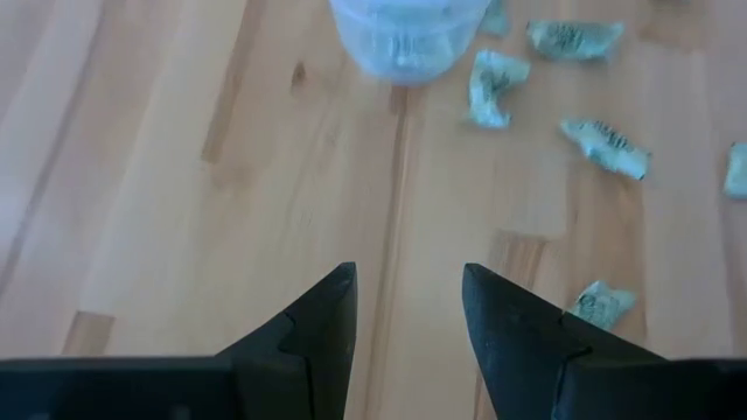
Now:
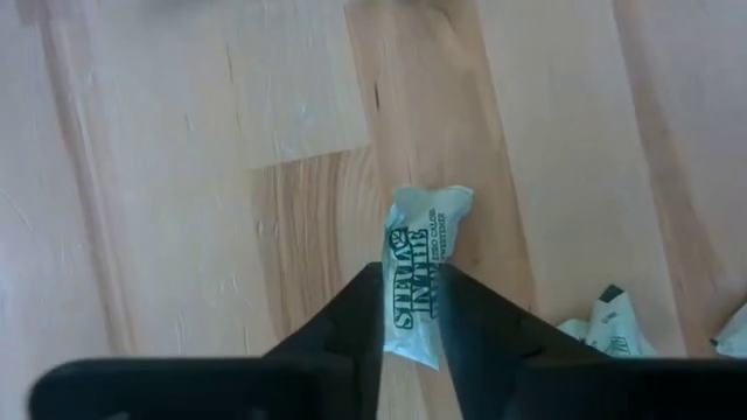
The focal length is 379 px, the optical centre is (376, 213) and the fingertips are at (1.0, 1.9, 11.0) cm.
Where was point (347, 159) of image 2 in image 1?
[548, 247]
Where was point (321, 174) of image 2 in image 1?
[531, 254]
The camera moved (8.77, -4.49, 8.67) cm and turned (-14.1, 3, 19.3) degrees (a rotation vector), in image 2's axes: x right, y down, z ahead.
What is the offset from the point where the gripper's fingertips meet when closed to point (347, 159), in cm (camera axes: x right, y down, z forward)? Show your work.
Match in image 1: (548, 247)
Lens distortion: small
Corrected for the turn = (548, 247) rotated by (14.1, -3, -19.3) degrees = (515, 99)
Shift in x = 515 − 347 = 168 px
Pixels from centre = 515 − 376 = 139 px
Depth = (focal length × move right − pixels from centre × move ahead) ÷ shift = (379 × 8.77 − 139 × 8.67) ÷ 168 = (3323.83 − 1205.13) ÷ 168 = 2118.7 ÷ 168 = 12.6 cm
Right of the camera = (x − centre x) × depth ÷ focal length = (347 − 376) × 12.6 ÷ 379 = -1.0 cm
Down from the camera = (y − centre y) × depth ÷ focal length = (159 − 213) × 12.6 ÷ 379 = -1.8 cm
Offset = (right, down, depth) − fingertips = (-1.0, -1.8, 12.6) − (1.0, 1.9, 11.0) = (-2.0, -3.7, 1.6) cm
Between the fingers? no
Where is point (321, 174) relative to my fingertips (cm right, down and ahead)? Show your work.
Match in image 1: (531, 254)
Lens distortion: small
Corrected for the turn = (531, 254) rotated by (14.1, -3, -19.3) degrees = (501, 112)
Shift in x = 501 − 321 = 180 px
Pixels from centre = 501 − 376 = 125 px
Depth = (focal length × move right − pixels from centre × move ahead) ÷ shift = (379 × 8.77 − 125 × 8.67) ÷ 180 = (3323.83 − 1083.75) ÷ 180 = 2240.08 ÷ 180 = 12.4 cm
Right of the camera = (x − centre x) × depth ÷ focal length = (321 − 376) × 12.4 ÷ 379 = -1.8 cm
Down from the camera = (y − centre y) × depth ÷ focal length = (174 − 213) × 12.4 ÷ 379 = -1.3 cm
Offset = (right, down, depth) − fingertips = (-1.8, -1.3, 12.4) − (1.0, 1.9, 11.0) = (-2.8, -3.2, 1.4) cm
Between the fingers? no
